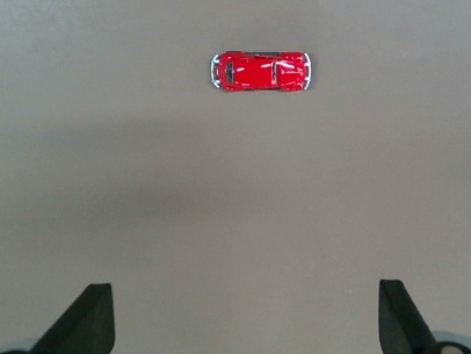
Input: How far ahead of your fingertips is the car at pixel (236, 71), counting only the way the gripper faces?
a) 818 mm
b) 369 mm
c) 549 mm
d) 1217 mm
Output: b
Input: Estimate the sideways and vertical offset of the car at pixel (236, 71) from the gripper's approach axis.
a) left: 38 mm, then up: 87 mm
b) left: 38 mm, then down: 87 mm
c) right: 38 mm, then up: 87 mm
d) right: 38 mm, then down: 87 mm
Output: a
